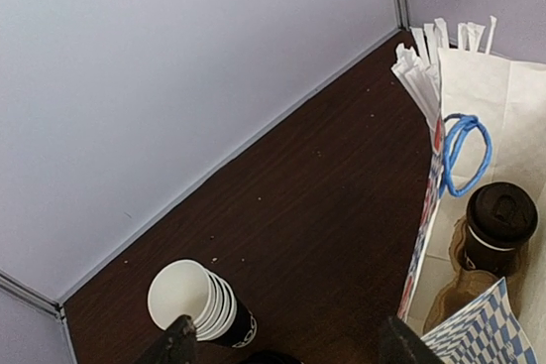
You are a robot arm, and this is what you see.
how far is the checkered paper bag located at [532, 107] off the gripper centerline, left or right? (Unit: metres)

right: 0.246

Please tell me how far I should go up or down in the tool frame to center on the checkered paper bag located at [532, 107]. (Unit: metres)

up: 0.025

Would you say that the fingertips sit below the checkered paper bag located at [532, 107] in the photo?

yes

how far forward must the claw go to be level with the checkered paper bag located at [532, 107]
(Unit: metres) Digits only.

0.208

